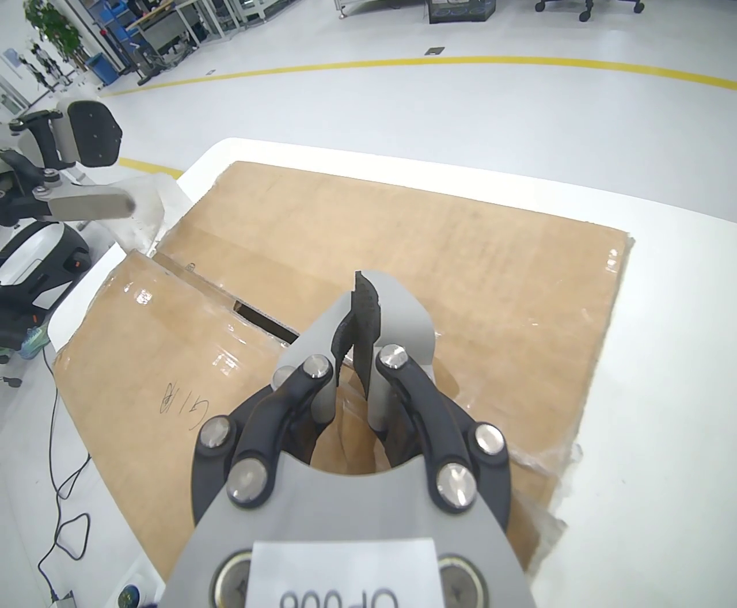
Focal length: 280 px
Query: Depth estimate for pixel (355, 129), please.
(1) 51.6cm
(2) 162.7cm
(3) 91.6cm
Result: (2)
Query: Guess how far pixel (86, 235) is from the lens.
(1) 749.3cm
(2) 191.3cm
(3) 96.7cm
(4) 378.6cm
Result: (2)
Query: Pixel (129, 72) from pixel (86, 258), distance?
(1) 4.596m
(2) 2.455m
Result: (1)
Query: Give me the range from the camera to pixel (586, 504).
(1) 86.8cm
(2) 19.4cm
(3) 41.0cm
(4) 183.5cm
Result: (2)
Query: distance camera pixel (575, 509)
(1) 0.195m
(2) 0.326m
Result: (1)
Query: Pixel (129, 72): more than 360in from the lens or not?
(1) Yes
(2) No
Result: (2)
